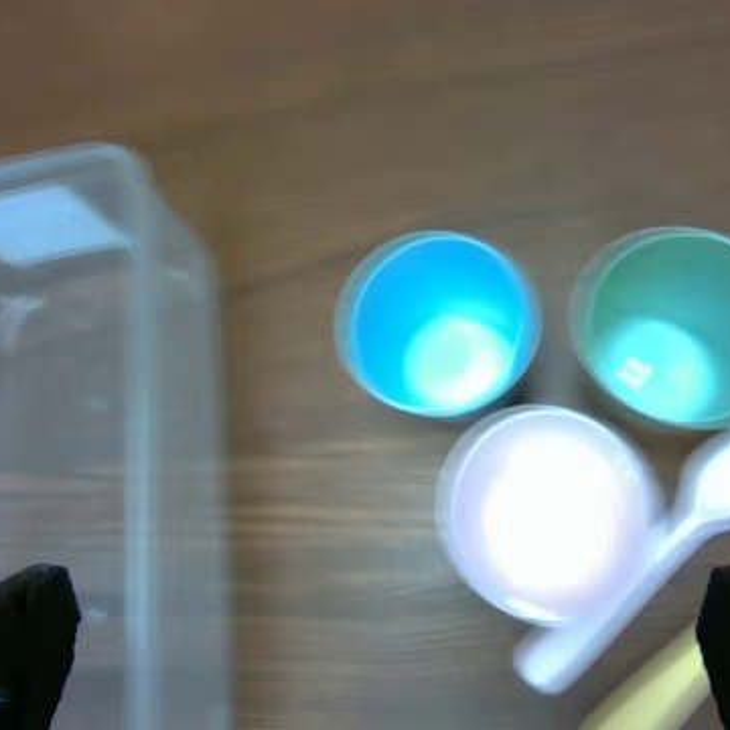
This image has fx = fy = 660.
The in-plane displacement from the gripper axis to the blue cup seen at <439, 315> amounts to 30 millimeters to the right and 46 millimeters down.
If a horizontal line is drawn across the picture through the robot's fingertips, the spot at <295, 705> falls below it.
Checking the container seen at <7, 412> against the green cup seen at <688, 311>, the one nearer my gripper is the green cup.
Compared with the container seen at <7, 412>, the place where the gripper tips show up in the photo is lower.
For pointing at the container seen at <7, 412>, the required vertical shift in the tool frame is down.
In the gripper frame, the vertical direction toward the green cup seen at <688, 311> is down.
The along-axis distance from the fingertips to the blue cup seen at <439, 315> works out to 243 millimeters.
